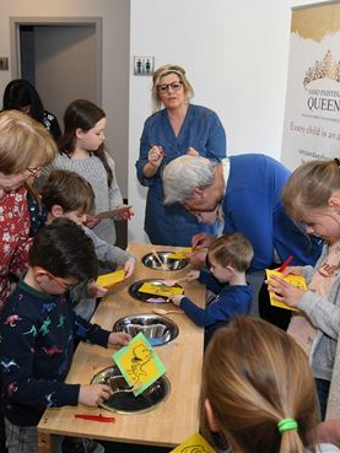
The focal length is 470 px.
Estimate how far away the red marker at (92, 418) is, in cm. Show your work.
Opposite edges: (75, 415), (115, 420)
Actual span parallel to the image plane ≈ 11.7 cm
Apparent span = √((115 - 75)² + (420 - 415)²) = 40 px
Distance = focal length · actual span / apparent span = 470 · 11.7 / 40 = 137.5 cm
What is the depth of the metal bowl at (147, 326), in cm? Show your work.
Opposite edges: (121, 317), (175, 339)
Actual span parallel to the image plane ≈ 23.4 cm
Apparent span = √((175 - 121)² + (339 - 317)²) = 58 px
Distance = focal length · actual span / apparent span = 470 · 23.4 / 58 = 189.6 cm
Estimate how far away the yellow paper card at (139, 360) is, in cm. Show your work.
Opposite edges: (123, 346), (151, 386)
Actual span parallel to the image plane ≈ 15.3 cm
Apparent span = √((151 - 123)² + (386 - 346)²) = 49 px
Distance = focal length · actual span / apparent span = 470 · 15.3 / 49 = 146.8 cm
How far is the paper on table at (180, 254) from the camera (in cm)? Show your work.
Opposite edges: (167, 255), (193, 253)
Actual span parallel to the image plane ≈ 14.3 cm
Apparent span = √((193 - 167)² + (255 - 253)²) = 26 px
Distance = focal length · actual span / apparent span = 470 · 14.3 / 26 = 258.5 cm
